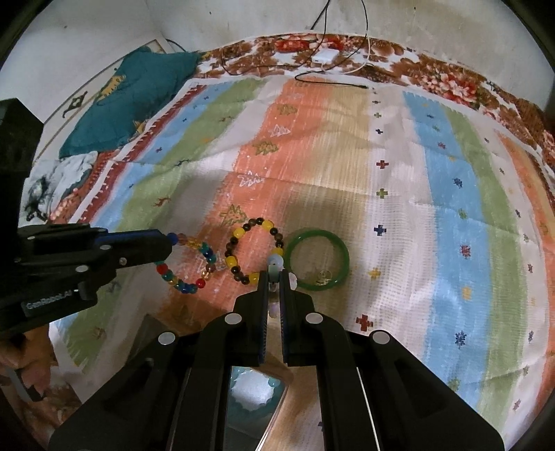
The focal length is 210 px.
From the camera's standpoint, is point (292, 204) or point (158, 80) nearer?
point (292, 204)

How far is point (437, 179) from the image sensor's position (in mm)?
261

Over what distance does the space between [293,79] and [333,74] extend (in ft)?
0.43

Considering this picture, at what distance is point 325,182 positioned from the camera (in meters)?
0.29

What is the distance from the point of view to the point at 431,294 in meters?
0.19

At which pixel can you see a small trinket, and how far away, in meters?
(324, 278), 0.228 meters

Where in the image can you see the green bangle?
(319, 258)

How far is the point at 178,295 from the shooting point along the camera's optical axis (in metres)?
0.23

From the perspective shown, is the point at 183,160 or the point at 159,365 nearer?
the point at 159,365

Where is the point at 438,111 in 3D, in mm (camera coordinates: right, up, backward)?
(417, 298, -367)

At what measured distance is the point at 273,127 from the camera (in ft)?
1.26

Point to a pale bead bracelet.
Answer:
(276,264)

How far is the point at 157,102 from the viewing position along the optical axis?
53.4 cm

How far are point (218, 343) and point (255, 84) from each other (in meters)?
0.64

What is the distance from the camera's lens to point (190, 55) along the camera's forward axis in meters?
0.64

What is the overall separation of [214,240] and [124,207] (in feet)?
0.75

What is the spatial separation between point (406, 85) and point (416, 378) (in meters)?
0.71

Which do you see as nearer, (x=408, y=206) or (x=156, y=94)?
(x=408, y=206)

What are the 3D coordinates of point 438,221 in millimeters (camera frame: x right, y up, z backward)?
(220, 9, -230)

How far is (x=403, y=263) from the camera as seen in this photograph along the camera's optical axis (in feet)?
0.70
